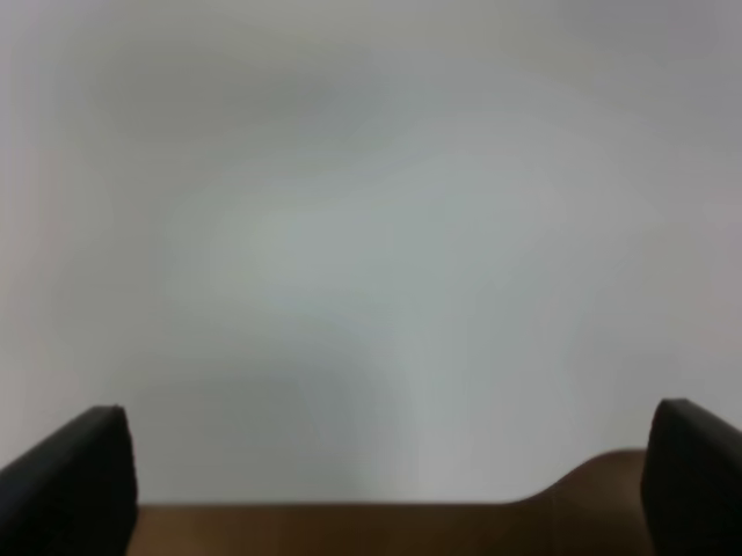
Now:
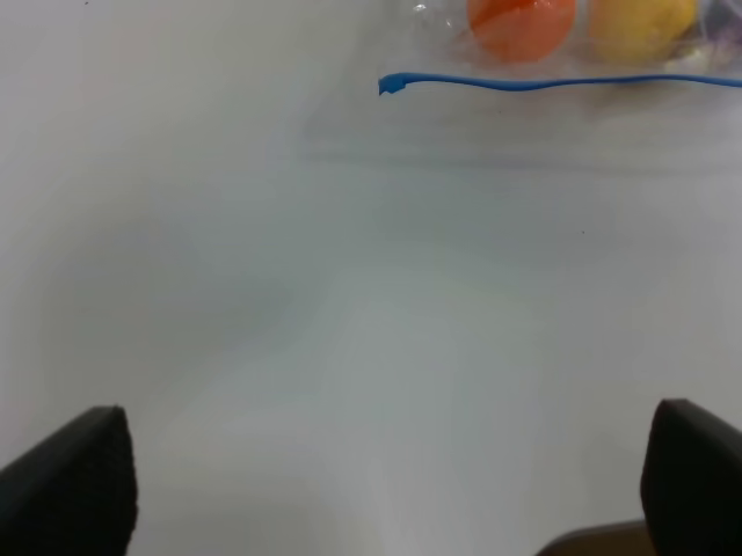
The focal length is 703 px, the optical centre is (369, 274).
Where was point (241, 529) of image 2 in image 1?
[280, 399]
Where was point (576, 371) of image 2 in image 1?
[670, 284]
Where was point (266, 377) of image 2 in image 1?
[319, 242]
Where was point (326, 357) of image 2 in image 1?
[388, 230]
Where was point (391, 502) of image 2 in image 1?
[439, 394]
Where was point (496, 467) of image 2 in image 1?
[558, 375]
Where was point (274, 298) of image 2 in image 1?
[337, 152]
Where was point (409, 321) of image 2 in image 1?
[489, 201]
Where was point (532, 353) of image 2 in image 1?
[624, 258]
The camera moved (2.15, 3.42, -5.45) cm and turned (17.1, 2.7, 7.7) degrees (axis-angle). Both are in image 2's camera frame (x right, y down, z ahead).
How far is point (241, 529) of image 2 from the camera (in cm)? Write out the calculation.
Same point in image 1: (280, 399)
Lens distortion: small
Without the rotation = (280, 399) rotated by (-17.1, -2.7, -7.7) degrees = (269, 651)
Parallax in y = 651 - 529 = 122 px
Pixels from centre = 651 - 274 = 377 px
Depth = (focal length * move down - pixels from centre * move ahead) / parallax = (703 * 3.42 - 377 * (-5.45)) / 122 = (2404.26 - (-2054.65)) / 122 = 4458.91 / 122 = 36.5 cm
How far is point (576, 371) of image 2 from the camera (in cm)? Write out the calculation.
Same point in image 1: (670, 284)
Lens distortion: small
Without the rotation = (670, 284) rotated by (-17.1, -2.7, -7.7) degrees = (656, 458)
Parallax in y = 458 - 371 = 87 px
Pixels from centre = 458 - 274 = 184 px
Depth = (focal length * move down - pixels from centre * move ahead) / parallax = (703 * 3.42 - 184 * (-5.45)) / 87 = (2404.26 - (-1002.8)) / 87 = 3407.06 / 87 = 39.2 cm
